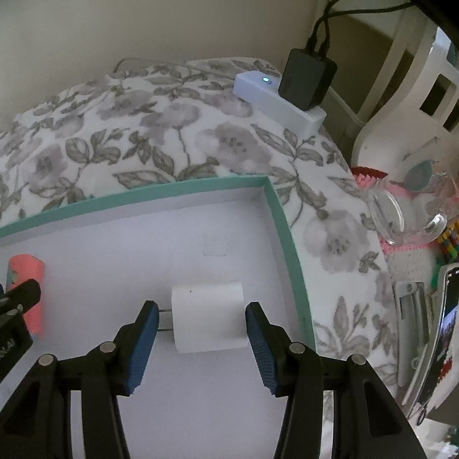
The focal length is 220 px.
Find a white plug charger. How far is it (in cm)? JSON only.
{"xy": [208, 321], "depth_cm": 11.8}
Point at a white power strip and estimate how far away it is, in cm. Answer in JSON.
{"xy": [276, 99], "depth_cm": 19.1}
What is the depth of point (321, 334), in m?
0.141
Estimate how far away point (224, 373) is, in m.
0.133
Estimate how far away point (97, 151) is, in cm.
19.9
